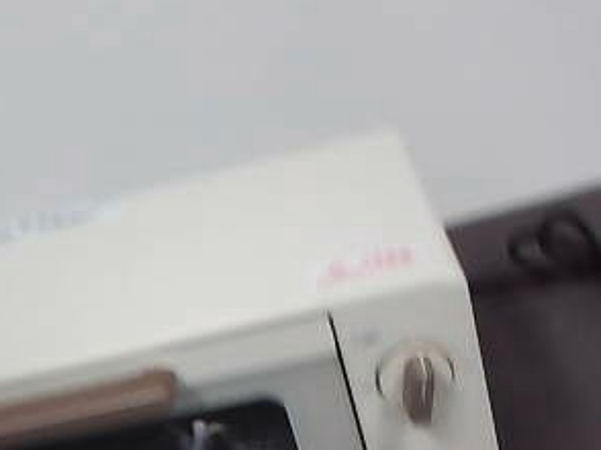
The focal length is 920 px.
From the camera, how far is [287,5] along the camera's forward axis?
791 millimetres

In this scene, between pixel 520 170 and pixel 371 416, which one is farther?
pixel 520 170

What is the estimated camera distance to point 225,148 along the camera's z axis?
0.838 meters

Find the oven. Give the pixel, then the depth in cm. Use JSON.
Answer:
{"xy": [148, 340], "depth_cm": 43.7}

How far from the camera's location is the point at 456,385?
1.485ft

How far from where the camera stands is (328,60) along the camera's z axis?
2.683ft

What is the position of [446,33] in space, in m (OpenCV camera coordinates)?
(0.125, -0.165, 0.826)

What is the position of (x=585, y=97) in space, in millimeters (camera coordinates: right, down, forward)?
(254, -114, 873)

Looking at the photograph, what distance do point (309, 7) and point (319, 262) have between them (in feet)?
1.268

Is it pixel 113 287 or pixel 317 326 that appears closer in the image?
pixel 317 326

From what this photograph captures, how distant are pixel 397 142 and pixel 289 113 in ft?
0.863

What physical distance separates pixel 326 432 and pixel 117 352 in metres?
0.114

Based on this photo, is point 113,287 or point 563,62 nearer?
point 113,287

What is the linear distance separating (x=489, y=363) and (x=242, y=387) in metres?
0.302

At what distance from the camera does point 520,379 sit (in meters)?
0.674

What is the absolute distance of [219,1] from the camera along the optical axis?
2.560ft

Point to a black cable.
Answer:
(595,252)

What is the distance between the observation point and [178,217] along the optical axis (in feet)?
1.838

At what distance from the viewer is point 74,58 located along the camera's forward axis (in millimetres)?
780
